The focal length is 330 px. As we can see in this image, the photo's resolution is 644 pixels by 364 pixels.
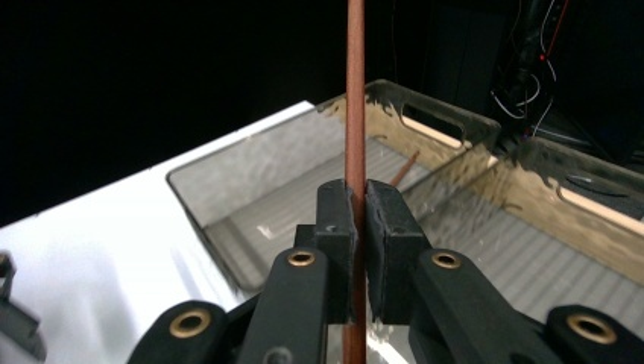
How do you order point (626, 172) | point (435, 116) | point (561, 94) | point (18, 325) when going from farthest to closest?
point (561, 94) > point (435, 116) > point (626, 172) > point (18, 325)

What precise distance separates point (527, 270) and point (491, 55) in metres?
1.08

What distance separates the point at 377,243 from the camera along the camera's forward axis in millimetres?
80

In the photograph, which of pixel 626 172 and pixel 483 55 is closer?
pixel 626 172

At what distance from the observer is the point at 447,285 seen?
60mm

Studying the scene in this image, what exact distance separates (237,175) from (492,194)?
0.779 feet

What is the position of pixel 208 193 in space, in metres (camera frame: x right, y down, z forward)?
(-0.108, 0.010, 0.318)

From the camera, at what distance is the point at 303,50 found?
1.04 m

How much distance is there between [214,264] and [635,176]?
1.099 feet

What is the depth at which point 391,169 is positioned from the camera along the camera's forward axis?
14.83 inches

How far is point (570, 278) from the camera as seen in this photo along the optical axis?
25.4 cm

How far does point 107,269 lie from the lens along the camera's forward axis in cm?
30.6

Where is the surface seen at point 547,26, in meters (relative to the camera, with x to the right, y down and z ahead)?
(0.958, -0.664, 1.381)

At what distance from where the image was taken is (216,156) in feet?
1.00

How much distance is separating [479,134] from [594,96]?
1.35 m

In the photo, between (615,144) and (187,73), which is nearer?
(187,73)

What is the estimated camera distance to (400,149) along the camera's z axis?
1.320ft

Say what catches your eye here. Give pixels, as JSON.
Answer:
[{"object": "brown chopstick", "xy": [353, 91]}]
